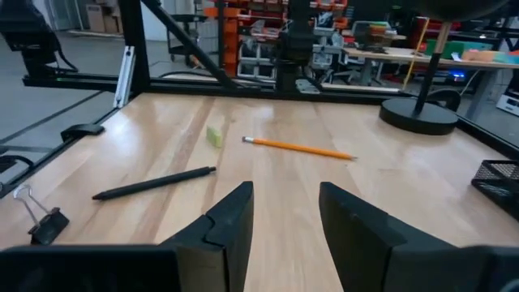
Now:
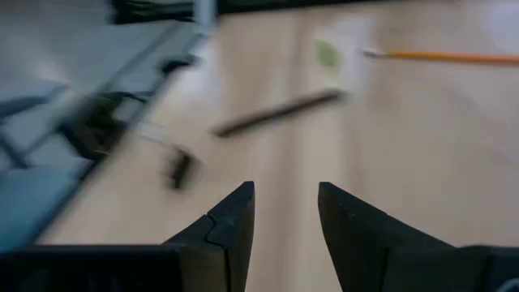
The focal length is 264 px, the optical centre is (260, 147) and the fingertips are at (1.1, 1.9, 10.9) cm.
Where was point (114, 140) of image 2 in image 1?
out of view
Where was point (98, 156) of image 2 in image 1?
out of view
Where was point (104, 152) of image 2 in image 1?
out of view
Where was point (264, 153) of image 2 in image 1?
[133, 217]
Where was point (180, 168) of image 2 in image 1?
[44, 225]
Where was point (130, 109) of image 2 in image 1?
[15, 172]
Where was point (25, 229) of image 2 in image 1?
out of view
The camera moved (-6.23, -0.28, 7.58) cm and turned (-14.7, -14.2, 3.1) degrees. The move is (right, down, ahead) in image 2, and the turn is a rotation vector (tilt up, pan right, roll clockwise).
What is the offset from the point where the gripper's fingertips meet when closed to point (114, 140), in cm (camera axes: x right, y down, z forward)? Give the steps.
Match in image 1: out of view, so can't triangulate
Depth: about 25.8 cm
Right of the camera = (x - centre x) * depth / focal length = (114 - 260) * 25.8 / 264 = -14.3 cm
Down from the camera = (y - centre y) * depth / focal length = (140 - 147) * 25.8 / 264 = -0.7 cm
From the fingertips = (right, down, depth) - fingertips = (-14.3, -0.7, 25.8) - (1.1, 1.9, 10.9) = (-15.4, -2.6, 14.9) cm
Between the fingers? no
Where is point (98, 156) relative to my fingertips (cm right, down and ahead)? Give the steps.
Match in image 1: out of view, so can't triangulate
Depth: about 24.5 cm
Right of the camera: about -15.2 cm
Down from the camera: about 0.8 cm
From the fingertips = (right, down, depth) - fingertips = (-15.2, 0.8, 24.5) - (1.1, 1.9, 10.9) = (-16.3, -1.1, 13.6) cm
Between the fingers? no
